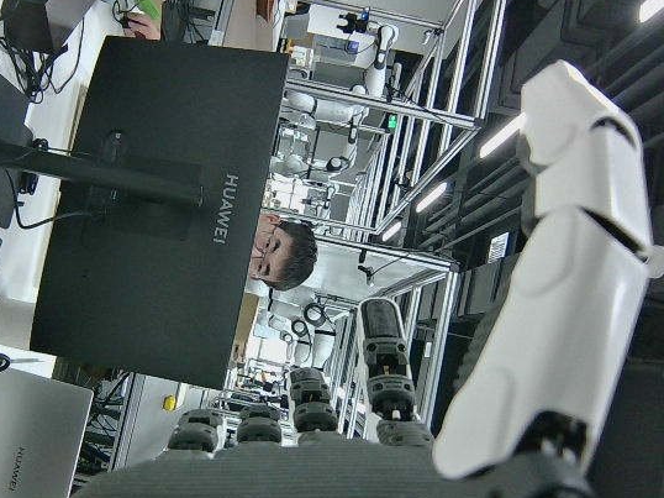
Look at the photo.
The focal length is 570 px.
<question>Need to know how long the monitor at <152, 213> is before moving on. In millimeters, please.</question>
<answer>509 mm</answer>
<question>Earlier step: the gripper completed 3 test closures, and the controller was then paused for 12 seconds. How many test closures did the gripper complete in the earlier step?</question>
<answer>The gripper completed 3 test closures.</answer>
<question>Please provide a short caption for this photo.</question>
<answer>A sideways view from a robotic hand in a workspace with white robot arms, metal frames and a dark monitor.</answer>
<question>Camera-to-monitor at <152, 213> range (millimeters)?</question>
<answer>850 mm</answer>
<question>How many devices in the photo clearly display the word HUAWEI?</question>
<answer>Two devices clearly display the word HUAWEI.</answer>
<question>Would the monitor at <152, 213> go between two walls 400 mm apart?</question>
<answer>yes</answer>
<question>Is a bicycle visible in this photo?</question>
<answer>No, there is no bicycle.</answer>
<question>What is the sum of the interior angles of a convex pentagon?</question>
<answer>The interior angles of a convex pentagon sum to 540 degrees.</answer>
